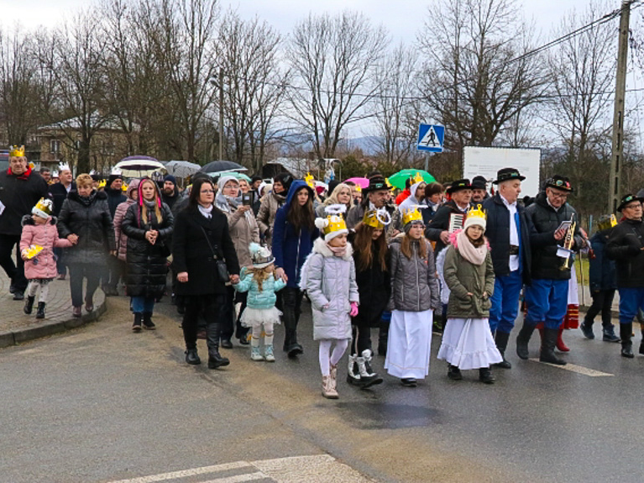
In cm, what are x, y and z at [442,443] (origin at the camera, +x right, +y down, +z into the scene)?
(86, 143, 581)

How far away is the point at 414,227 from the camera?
7.86 m

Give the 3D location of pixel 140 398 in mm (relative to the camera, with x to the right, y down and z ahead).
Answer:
(-1542, 1335, 7009)

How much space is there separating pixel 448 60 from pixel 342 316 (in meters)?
36.5

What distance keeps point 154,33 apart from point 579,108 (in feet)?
66.3

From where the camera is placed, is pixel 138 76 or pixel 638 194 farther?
pixel 138 76

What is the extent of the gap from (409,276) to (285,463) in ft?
9.77

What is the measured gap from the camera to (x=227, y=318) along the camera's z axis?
31.1 feet

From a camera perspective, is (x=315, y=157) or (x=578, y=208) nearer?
(x=578, y=208)

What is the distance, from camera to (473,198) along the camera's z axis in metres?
10.9

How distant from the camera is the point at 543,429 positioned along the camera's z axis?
6.22m

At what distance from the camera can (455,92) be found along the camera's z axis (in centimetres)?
4062

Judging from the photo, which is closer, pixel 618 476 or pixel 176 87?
pixel 618 476

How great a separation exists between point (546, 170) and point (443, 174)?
5.00 m

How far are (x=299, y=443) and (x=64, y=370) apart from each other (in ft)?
11.1

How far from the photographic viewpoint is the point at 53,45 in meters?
45.8

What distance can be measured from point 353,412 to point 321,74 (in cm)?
4700

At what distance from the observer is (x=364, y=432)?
6105 mm

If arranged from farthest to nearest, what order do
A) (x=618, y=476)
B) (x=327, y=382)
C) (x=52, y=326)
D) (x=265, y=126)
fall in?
(x=265, y=126) → (x=52, y=326) → (x=327, y=382) → (x=618, y=476)

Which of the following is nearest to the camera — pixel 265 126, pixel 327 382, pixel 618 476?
pixel 618 476

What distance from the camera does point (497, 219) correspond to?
8808 mm

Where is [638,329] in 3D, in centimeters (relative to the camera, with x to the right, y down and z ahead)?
(479, 133, 1237)

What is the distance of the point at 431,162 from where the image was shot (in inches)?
1798
